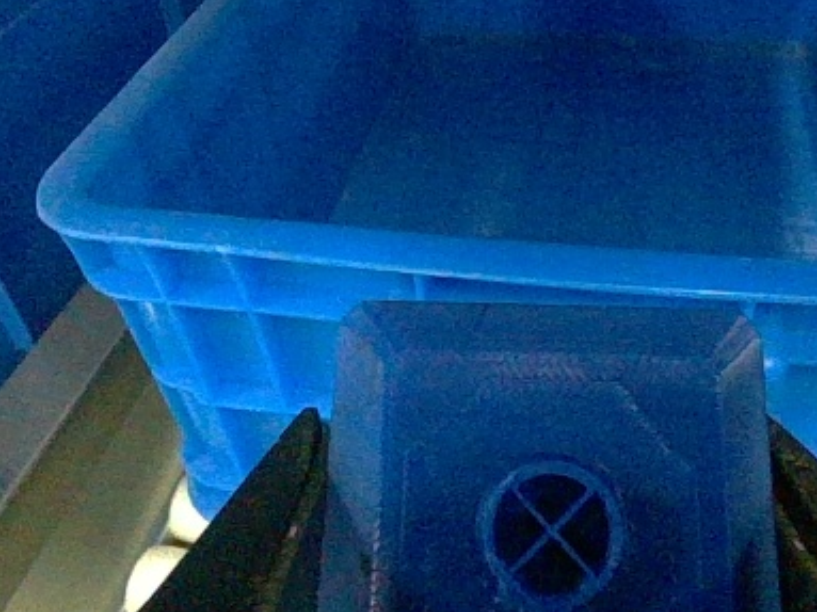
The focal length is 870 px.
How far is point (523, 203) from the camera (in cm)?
50.4
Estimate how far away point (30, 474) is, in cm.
36.5
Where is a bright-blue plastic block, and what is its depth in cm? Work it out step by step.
Pixel: (549, 529)
Edge pixels: (327, 507), (771, 507)
Size in pixels = 771 - 327 = 444 px
Physical size ~ 4.0 cm
Depth = focal length * physical size / size in pixels = 870 * 4.0 / 444 = 7.8 cm
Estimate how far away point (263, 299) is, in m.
0.251
